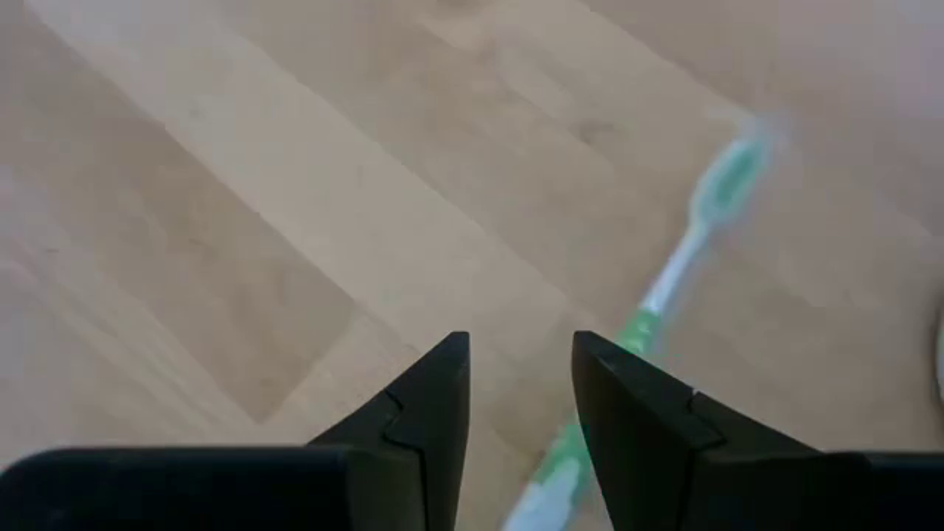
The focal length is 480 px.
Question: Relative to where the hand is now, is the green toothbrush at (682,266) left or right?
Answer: The side of the gripper that the green toothbrush at (682,266) is on is the right.

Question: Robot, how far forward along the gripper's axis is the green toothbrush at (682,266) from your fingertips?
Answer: Depth-wise, along the approach, the green toothbrush at (682,266) lies in front of the fingers by 5.2 cm.

